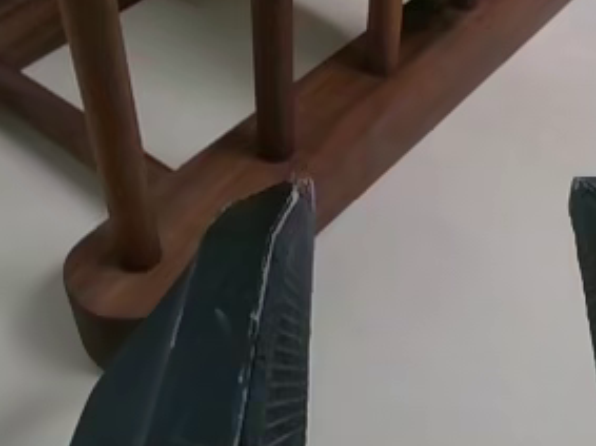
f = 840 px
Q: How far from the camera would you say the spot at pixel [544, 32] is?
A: 0.229 meters
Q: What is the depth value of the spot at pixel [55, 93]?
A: 0.192 meters
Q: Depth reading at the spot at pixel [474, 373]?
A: 0.154 meters
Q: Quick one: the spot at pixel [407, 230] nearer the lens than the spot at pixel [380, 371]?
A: No
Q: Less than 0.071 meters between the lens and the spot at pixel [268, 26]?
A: No
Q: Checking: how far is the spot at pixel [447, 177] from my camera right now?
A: 0.191 meters
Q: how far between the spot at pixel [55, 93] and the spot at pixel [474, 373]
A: 0.111 meters
